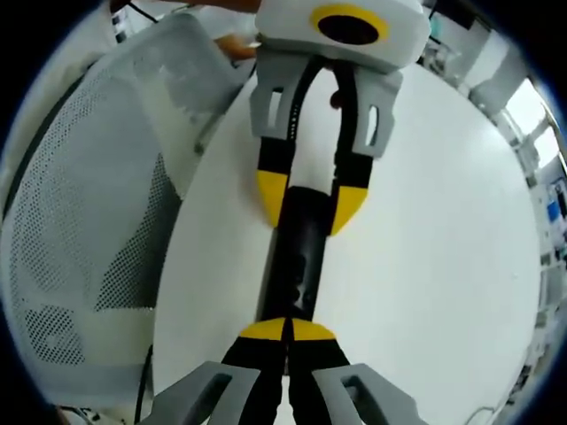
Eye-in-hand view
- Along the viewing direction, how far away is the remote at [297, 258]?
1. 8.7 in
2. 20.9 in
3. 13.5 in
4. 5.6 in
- 4
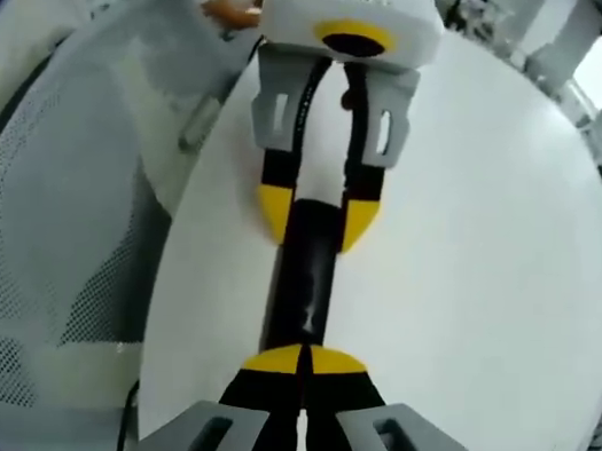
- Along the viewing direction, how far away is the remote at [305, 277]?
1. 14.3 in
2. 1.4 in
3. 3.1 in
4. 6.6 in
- 4
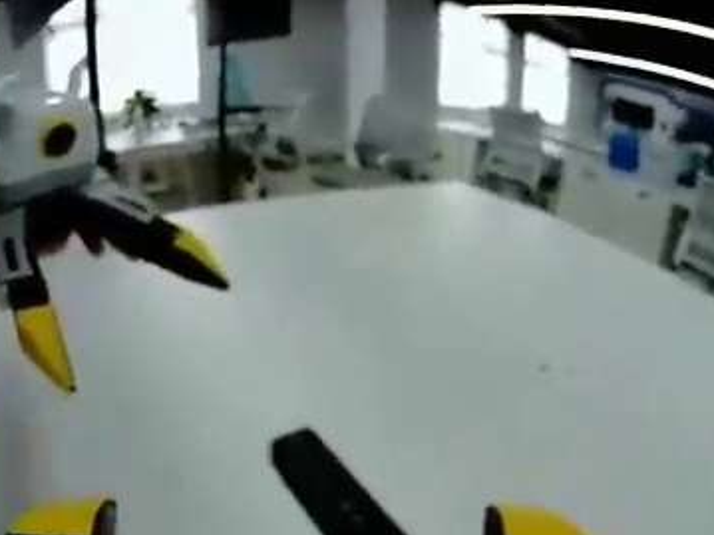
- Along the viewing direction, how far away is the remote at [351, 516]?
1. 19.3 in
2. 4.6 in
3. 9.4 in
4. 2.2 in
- 3
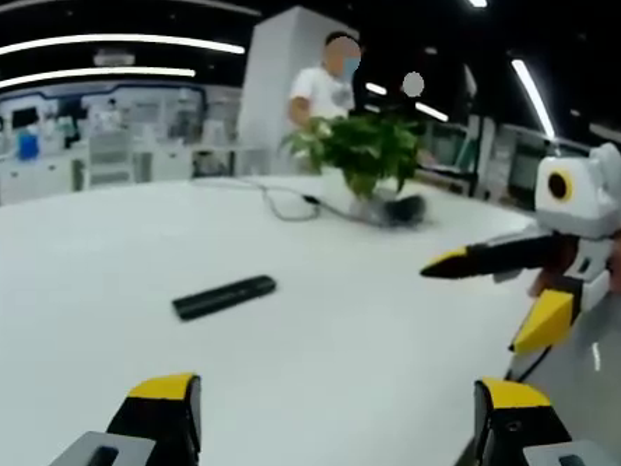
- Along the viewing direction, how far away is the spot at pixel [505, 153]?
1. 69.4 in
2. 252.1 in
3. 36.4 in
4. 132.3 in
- 4
